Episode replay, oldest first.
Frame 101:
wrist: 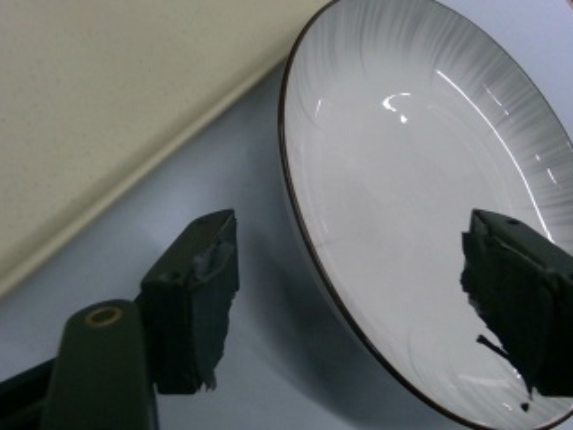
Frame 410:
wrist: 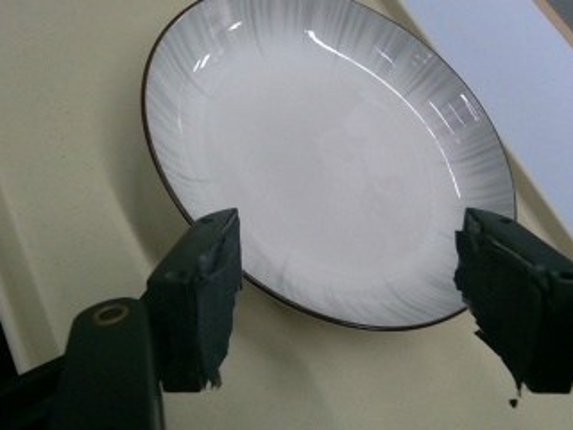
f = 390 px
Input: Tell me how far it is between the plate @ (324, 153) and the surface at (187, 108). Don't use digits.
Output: Seven centimetres.
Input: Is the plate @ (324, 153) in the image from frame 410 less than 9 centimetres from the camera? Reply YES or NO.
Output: NO.
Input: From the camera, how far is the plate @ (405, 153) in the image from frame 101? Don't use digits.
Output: Eighteen centimetres.
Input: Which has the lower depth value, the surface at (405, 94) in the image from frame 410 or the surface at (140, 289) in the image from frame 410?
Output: The surface at (140, 289) in the image from frame 410.
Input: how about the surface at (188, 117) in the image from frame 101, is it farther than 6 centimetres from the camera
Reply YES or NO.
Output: YES.
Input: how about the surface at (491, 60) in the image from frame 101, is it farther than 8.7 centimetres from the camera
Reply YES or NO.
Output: YES.
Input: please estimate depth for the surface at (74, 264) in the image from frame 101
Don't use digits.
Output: Eleven centimetres.
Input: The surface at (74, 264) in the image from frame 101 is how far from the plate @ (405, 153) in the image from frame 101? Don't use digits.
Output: Fourteen centimetres.
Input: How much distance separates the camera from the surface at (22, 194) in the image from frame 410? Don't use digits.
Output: Fifteen centimetres.
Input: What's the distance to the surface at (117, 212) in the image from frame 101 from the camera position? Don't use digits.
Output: Twelve centimetres.
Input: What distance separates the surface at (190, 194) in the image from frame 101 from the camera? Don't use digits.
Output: Thirteen centimetres.
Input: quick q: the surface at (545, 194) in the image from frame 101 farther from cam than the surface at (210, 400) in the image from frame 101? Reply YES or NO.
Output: YES.
